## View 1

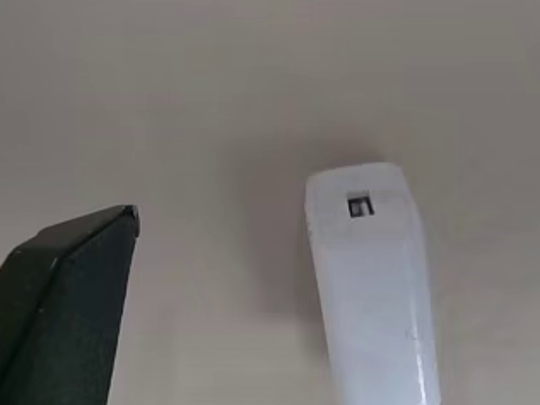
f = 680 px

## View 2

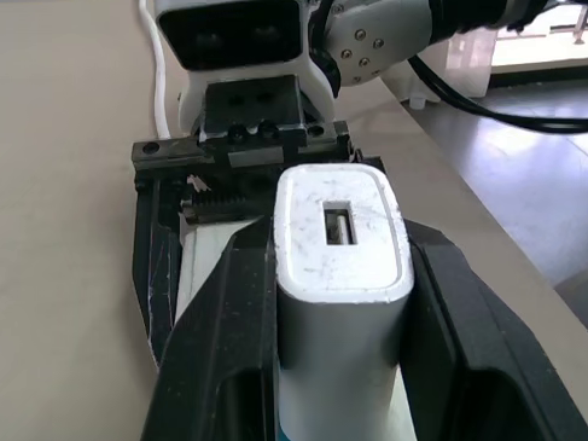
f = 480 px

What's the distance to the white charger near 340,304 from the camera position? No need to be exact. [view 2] 7 cm
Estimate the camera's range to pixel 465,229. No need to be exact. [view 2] 22 cm
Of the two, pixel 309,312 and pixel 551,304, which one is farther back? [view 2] pixel 551,304
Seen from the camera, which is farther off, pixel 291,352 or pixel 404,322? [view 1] pixel 291,352
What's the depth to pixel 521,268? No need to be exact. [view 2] 20 cm
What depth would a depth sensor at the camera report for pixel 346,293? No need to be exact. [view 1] 14 cm
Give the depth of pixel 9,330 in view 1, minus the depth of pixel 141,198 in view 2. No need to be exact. -11 cm
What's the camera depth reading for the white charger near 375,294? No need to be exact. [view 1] 14 cm
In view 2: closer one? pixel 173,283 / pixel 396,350 pixel 396,350
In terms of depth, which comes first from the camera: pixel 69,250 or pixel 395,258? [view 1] pixel 69,250
